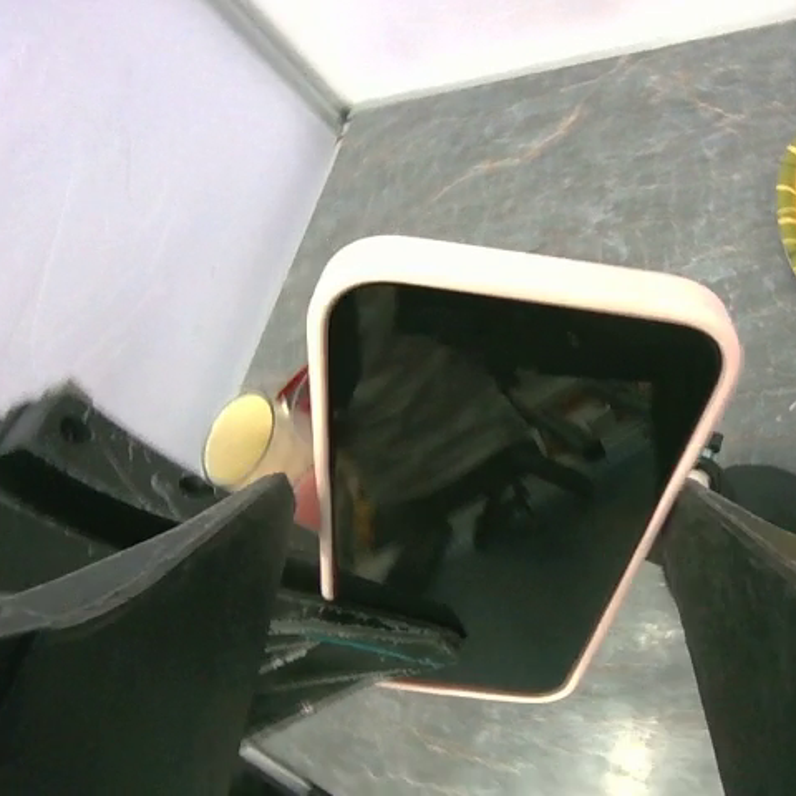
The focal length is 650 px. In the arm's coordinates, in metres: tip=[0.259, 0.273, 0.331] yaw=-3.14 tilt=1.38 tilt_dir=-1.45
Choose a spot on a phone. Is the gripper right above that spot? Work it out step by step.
Phone: pixel (503, 431)
Going straight down, the gripper lands at: (474, 489)
Error right in the picture ≈ 0.019 m
Error up in the picture ≈ 0.002 m
Picture right, in the arm's axes = (cos(yaw), sin(yaw)) = (cos(-3.14), sin(-3.14)) = (-1.000, -0.002)
Picture up, in the arm's axes = (-sin(yaw), cos(yaw)) = (0.002, -1.000)
Move = error right × picture right + error up × picture up = 0.019 × (-1.000, -0.002) + 0.002 × (0.002, -1.000) = (-0.019, -0.002) m
Target = tip + move = (0.259, 0.273) + (-0.019, -0.002) = (0.240, 0.271) m
Length of the move = √((-0.019)² + (-0.002)²) = 0.019 m
Lined up (within 0.02 m)? 0.019 < 0.02, so yes
